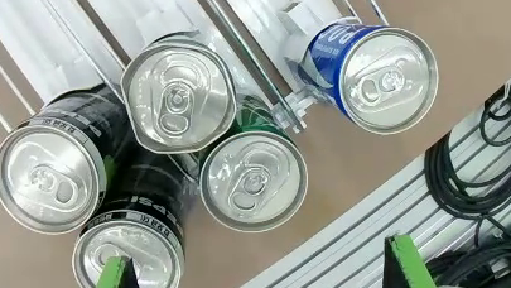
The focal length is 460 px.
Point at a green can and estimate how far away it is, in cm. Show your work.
Pixel: (254, 180)
Opposite edges: (223, 222), (283, 130)
Size in the image = √((283 − 223)² + (222 − 130)²) = 110 px
True size ≈ 5.2 cm
Distance = focal length × true size / size in the image = 460 × 5.2 / 110 = 21.7 cm
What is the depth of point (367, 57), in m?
0.207
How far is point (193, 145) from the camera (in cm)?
20.1
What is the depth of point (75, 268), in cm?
20.2
